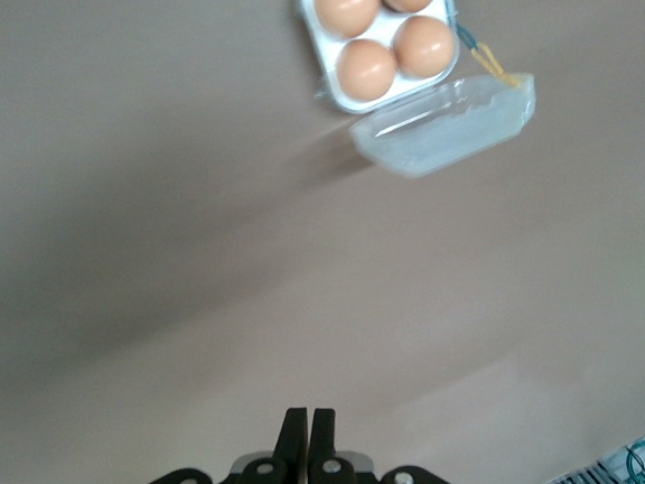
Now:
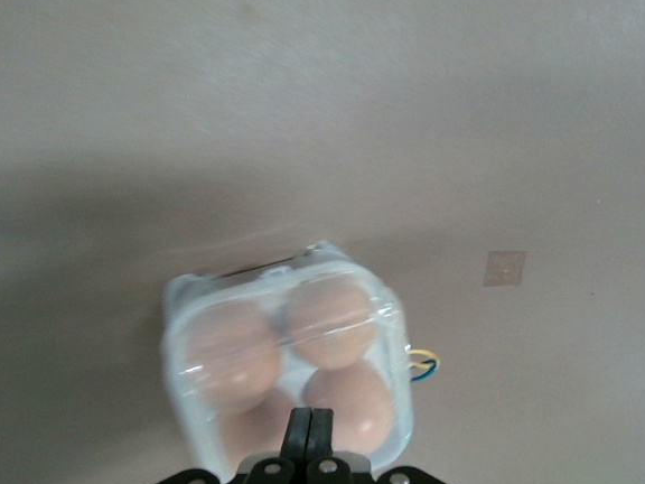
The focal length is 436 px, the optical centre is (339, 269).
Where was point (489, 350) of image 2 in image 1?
[528, 34]
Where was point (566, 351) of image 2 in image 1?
[595, 37]
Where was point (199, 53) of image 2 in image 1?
out of view
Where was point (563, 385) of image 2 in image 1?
[595, 72]
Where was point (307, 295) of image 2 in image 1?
out of view
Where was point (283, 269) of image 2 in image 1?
out of view
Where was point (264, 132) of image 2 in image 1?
out of view
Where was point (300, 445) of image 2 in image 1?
on the gripper
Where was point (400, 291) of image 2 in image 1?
out of view
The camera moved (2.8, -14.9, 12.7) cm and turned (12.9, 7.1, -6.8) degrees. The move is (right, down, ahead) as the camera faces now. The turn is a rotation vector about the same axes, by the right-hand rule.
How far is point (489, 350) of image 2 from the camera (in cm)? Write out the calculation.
In image 1: (528, 34)
Lens distortion: small
With the camera's turn undone = (528, 34) rotated by (-12.9, -7.1, 6.8) degrees = (472, 173)
Shift in y = 173 - 350 = -177 px
Pixels from centre = 173 - 269 = -96 px
Depth = (focal length × move down - pixels from centre × move ahead) / shift = (436 × (-14.9) - (-96) × 12.7) / (-177) = (-6496.4 - (-1219.2)) / (-177) = -5277.2 / (-177) = 29.8 cm
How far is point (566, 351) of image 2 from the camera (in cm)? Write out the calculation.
In image 1: (595, 37)
Lens distortion: small
With the camera's turn undone = (595, 37) rotated by (-12.9, -7.1, 6.8) degrees = (527, 185)
Shift in y = 185 - 351 = -166 px
Pixels from centre = 185 - 269 = -84 px
Depth = (focal length × move down - pixels from centre × move ahead) / shift = (436 × (-14.9) - (-84) × 12.7) / (-166) = (-6496.4 - (-1066.8)) / (-166) = -5429.6 / (-166) = 32.7 cm
